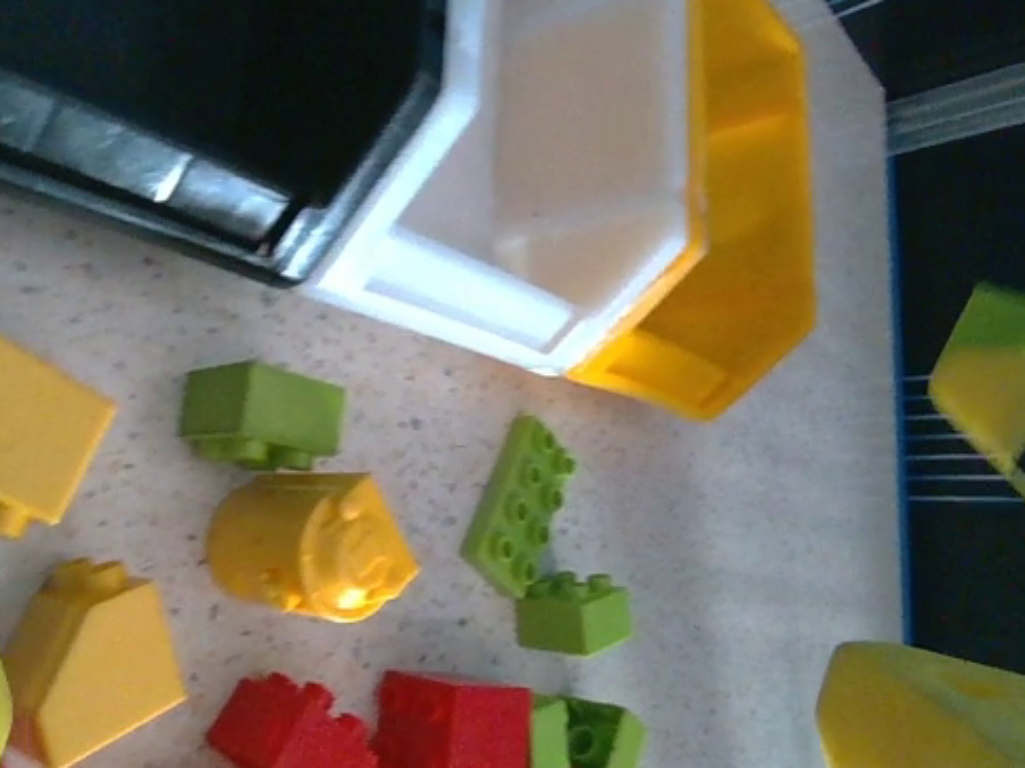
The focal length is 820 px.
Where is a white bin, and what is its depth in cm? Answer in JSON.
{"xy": [528, 216], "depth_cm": 31.7}
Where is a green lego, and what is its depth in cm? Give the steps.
Location: (521, 496)
Edges: (489, 583), (552, 433)
Apparent span = √((552 - 489)² + (583 - 433)²) = 163 px
Physical span ≈ 6.5 cm
Depth = focal length · physical span / apparent span = 820 · 6.5 / 163 = 32.7 cm
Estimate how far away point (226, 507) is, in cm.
22.8
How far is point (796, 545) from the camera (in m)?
0.52
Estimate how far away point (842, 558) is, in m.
0.58
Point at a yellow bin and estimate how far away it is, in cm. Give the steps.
Location: (720, 325)
Edges: (675, 411), (778, 12)
Apparent span = √((778 - 675)² + (411 - 12)²) = 412 px
Physical span ≈ 18.3 cm
Depth = focal length · physical span / apparent span = 820 · 18.3 / 412 = 36.4 cm
